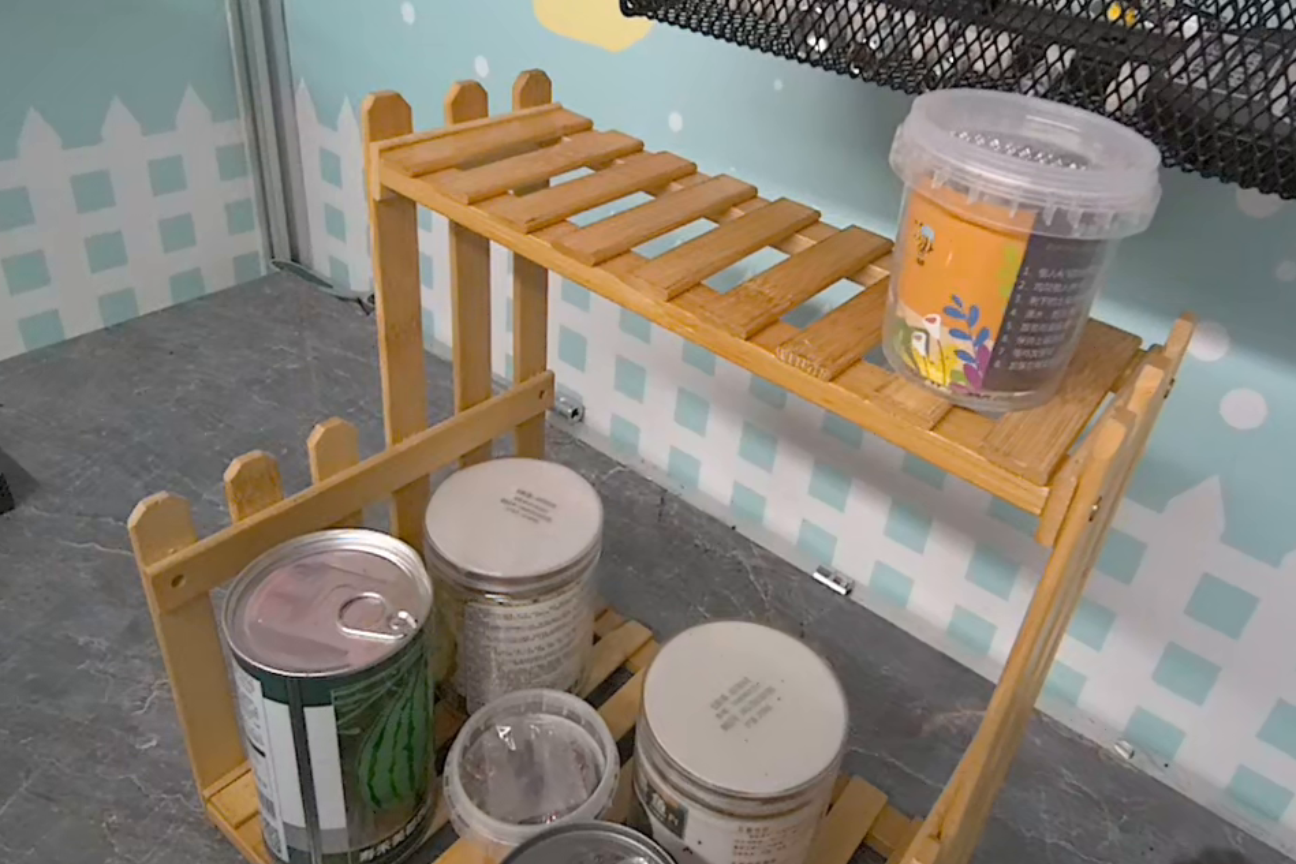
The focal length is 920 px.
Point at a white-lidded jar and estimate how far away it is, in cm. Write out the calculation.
Position in the image: (739, 732)
Edges: (637, 772), (828, 802)
Size in the image = sqrt((828 - 637)^2 + (802 - 772)^2) = 193 px
Real size ≈ 7.4 cm
Depth = focal length * real size / size in the image = 920 * 7.4 / 193 = 35.3 cm
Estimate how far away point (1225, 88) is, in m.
0.30
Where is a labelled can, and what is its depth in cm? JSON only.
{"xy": [329, 606], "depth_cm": 35.7}
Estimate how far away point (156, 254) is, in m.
0.81
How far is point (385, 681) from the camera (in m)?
0.35
